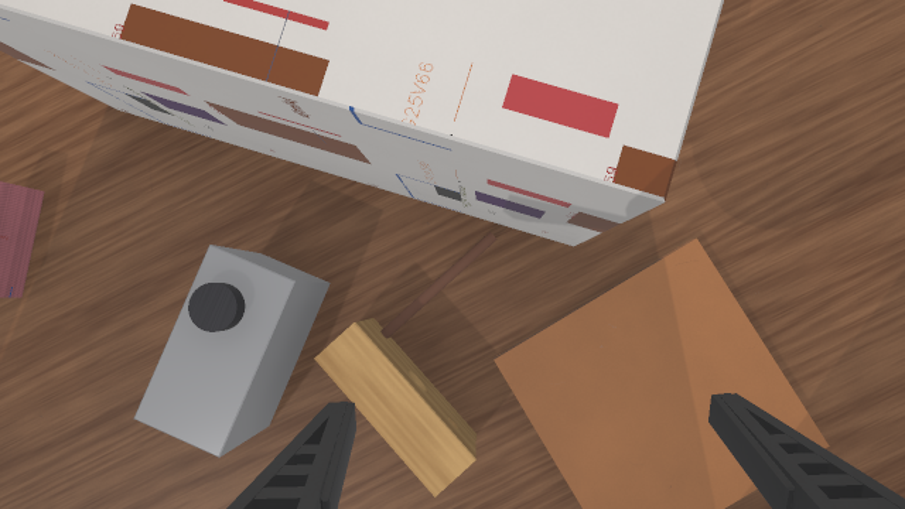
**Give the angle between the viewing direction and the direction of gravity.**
about 4 deg

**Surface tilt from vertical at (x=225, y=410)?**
about 90 deg

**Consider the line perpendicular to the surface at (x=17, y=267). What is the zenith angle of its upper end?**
about 90 deg

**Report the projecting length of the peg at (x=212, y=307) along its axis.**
about 0.8 centimeters

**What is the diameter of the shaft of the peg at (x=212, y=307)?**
about 1.8 centimeters

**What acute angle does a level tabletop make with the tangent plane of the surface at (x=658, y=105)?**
about 0 deg

